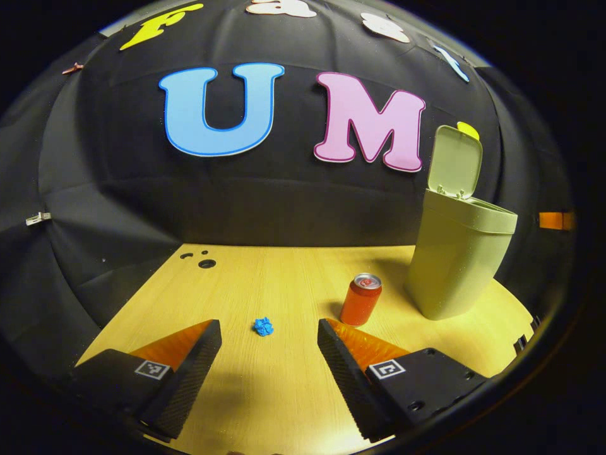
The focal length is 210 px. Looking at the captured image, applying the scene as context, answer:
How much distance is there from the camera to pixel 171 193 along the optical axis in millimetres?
497

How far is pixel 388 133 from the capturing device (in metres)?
0.499

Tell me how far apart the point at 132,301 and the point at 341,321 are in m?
0.481

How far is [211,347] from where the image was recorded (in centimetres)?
10.7

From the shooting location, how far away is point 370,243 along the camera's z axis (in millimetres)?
695

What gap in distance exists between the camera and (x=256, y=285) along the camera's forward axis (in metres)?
0.473

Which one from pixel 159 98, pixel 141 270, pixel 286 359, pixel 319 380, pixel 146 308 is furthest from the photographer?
pixel 141 270

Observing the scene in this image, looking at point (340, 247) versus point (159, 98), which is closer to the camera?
point (159, 98)

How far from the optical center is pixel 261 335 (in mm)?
315

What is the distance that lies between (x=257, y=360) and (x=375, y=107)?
2.390 feet

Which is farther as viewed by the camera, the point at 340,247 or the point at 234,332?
the point at 340,247

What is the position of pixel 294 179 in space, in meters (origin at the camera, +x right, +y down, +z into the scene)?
(-0.020, -0.151, 0.542)

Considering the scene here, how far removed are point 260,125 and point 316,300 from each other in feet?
1.654

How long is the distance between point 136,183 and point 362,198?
702 mm

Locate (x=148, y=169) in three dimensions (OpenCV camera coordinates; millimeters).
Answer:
(-437, -203, 437)

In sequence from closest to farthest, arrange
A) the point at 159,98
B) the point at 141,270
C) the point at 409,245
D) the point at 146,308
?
the point at 146,308 → the point at 159,98 → the point at 141,270 → the point at 409,245

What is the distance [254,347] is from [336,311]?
0.197 meters

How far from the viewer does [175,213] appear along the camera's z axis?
1.760 ft

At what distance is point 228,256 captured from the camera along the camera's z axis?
596 mm

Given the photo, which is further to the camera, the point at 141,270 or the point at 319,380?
the point at 141,270

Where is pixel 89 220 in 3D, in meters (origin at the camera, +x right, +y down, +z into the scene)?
(-0.667, -0.037, 0.371)

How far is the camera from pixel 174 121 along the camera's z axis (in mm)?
392

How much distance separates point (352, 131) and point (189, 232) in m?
0.613
